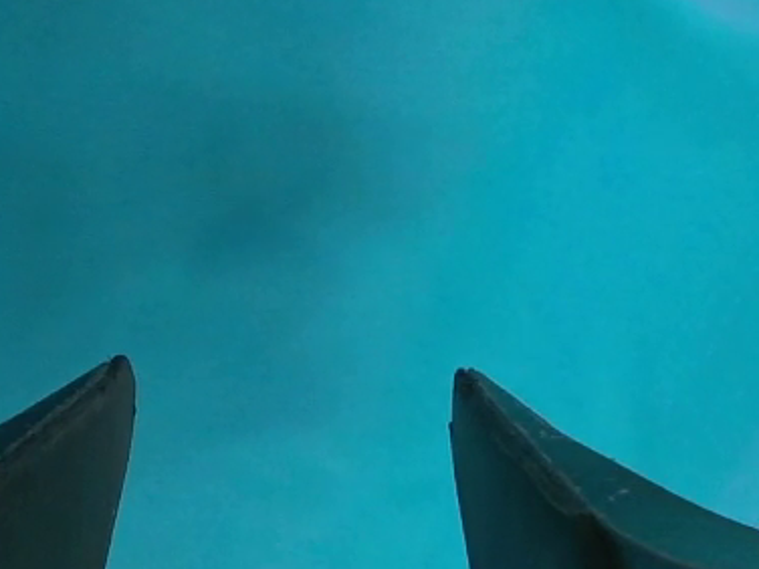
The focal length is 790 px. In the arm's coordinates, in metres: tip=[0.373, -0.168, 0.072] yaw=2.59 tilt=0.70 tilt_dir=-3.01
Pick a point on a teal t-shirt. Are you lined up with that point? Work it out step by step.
Teal t-shirt: pixel (313, 107)
Going straight down, the gripper lands at: (171, 271)
Offset right in the image ≈ 0.039 m
Offset up in the image ≈ 0.036 m
Image right, in the arm's axes = (cos(yaw), sin(yaw)) = (cos(2.59), sin(2.59)) = (-0.852, 0.524)
Image up, in the arm's axes = (-sin(yaw), cos(yaw)) = (-0.524, -0.852)
Move = offset right * image right + offset up * image up = 0.039 * (-0.852, 0.524) + 0.036 * (-0.524, -0.852) = (-0.052, -0.010) m
New position = tip + move = (0.373, -0.168) + (-0.052, -0.010) = (0.321, -0.178) m
Length of the move = sqrt((-0.052)^2 + (-0.010)^2) = 0.053 m
Lined up (within 0.02 m)? 0.053 >= 0.02, so no
